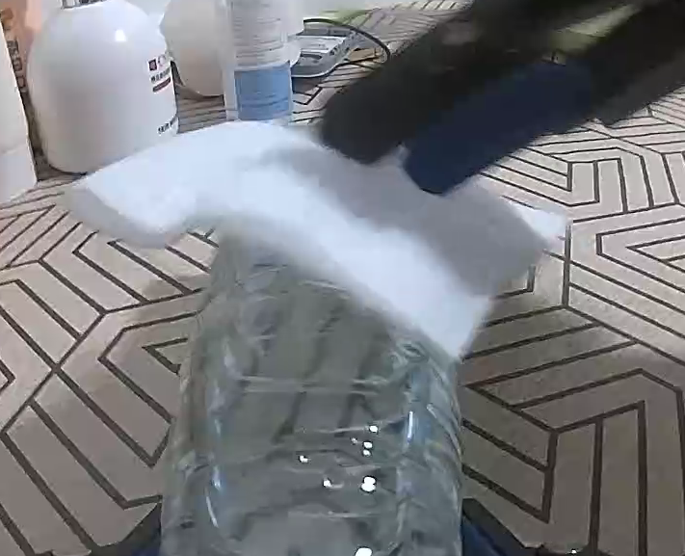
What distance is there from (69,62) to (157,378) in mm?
203

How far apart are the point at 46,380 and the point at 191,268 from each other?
0.07 meters

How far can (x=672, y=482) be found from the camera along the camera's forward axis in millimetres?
179

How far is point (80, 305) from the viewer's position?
250 millimetres

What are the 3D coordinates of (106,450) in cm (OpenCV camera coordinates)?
(-6.6, 4.8, 19.2)

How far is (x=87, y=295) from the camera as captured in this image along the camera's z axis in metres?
0.26

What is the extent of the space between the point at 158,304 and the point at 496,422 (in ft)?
0.41

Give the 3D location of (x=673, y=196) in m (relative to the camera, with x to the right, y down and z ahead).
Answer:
(0.164, -0.044, 0.332)

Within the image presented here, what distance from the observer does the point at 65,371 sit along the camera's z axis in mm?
220

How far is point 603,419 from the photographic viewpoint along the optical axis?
7.94 inches

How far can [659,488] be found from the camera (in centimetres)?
17.7

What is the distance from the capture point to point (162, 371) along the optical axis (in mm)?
220

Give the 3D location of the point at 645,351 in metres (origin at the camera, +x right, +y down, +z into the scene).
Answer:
(0.103, 0.023, 0.230)

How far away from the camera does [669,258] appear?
279 mm

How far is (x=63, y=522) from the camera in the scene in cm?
17.0
